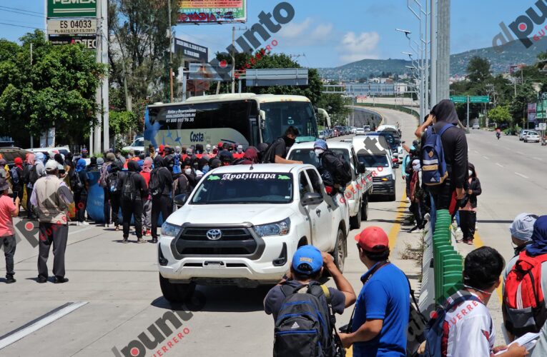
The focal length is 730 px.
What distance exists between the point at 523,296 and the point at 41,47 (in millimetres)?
35691

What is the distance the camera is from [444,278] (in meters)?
4.98

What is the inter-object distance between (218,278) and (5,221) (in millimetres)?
4227

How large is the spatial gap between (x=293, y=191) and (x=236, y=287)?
1.81 meters

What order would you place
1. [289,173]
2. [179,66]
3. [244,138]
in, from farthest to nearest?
1. [179,66]
2. [244,138]
3. [289,173]

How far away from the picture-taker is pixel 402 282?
4742 mm

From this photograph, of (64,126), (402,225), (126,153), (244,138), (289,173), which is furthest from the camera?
(64,126)

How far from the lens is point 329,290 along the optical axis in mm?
4914

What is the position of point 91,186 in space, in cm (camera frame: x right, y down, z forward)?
(-471, 21, 1884)

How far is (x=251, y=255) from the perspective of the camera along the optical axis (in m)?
9.17

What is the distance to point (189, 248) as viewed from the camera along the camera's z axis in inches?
366

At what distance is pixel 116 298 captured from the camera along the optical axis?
10.4 m

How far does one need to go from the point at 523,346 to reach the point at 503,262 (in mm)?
534

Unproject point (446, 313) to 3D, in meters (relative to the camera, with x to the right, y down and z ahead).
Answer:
(0.95, 0.75, 4.02)

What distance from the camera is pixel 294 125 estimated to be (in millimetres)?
28266

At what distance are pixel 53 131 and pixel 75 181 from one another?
20.0 meters

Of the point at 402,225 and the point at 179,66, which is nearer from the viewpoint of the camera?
the point at 402,225

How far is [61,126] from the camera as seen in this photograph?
121ft

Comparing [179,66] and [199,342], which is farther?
[179,66]

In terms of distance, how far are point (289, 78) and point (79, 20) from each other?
1225 inches

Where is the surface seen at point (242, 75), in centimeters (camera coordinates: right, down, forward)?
(-313, -1053, 7431)

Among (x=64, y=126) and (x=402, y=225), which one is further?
(x=64, y=126)

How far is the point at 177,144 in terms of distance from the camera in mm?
31734
